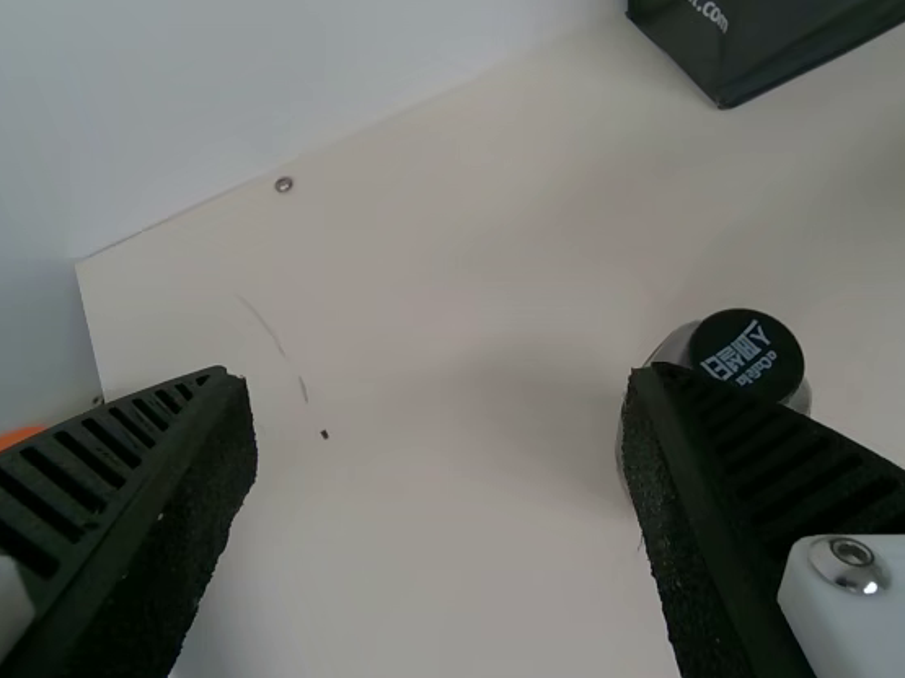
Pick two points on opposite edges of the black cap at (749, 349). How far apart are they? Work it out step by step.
True size: about 3.7 cm
Edge pixels: (696, 328), (802, 371)
Size in the image = sqrt((802 - 696)^2 + (371 - 328)^2) = 114 px
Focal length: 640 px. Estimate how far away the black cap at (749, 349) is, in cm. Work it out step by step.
Depth = focal length * true size / size in the image = 640 * 3.7 / 114 = 20.8 cm
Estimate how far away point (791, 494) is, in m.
0.083
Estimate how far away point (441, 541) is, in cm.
36.3
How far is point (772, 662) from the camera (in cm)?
6.3
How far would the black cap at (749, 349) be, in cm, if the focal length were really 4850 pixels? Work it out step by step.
Depth = focal length * true size / size in the image = 4850 * 3.7 / 114 = 157.4 cm
